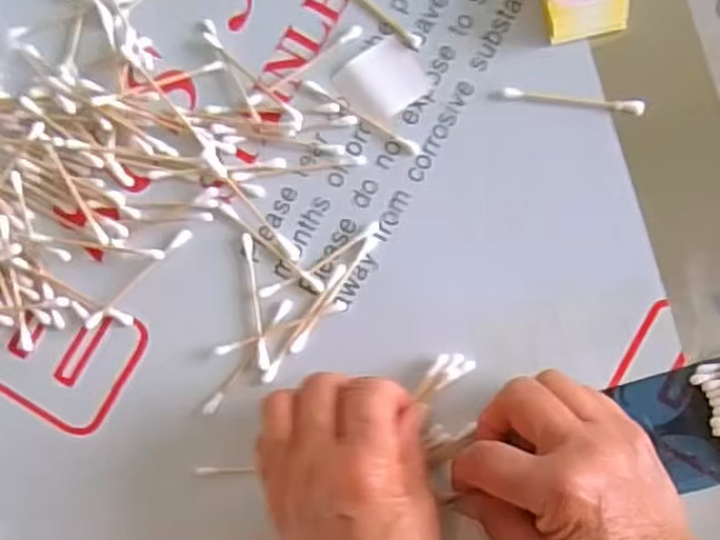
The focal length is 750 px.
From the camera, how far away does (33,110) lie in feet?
1.486

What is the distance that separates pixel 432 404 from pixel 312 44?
20.8 centimetres

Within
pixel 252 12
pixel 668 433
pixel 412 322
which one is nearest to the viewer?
pixel 668 433

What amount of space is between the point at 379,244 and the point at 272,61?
0.119 meters

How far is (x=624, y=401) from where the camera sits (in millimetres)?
359

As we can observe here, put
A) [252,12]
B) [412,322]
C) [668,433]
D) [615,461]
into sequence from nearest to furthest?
[615,461] < [668,433] < [412,322] < [252,12]

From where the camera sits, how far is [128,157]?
1.450 feet

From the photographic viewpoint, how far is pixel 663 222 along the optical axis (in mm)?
372

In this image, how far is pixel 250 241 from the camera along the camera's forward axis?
1.373ft

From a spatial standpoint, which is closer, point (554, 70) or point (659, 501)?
point (659, 501)

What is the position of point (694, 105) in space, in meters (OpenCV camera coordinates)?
(0.173, -0.085, 0.378)

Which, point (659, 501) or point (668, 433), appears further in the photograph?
point (668, 433)

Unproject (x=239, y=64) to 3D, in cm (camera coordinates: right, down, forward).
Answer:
(-6.3, -11.0, 44.1)

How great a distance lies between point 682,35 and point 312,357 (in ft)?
0.840

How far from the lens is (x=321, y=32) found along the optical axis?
438 millimetres

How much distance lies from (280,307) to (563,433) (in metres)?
0.166

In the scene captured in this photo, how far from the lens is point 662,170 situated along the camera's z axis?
0.377m

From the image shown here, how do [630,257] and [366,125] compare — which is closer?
[630,257]

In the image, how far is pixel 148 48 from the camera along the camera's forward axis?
453 mm

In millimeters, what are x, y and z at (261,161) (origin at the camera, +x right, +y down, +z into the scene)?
(-50, -57, 427)

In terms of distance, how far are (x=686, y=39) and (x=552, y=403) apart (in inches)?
8.11

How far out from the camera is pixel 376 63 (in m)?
0.423

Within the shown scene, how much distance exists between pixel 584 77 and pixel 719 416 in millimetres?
190
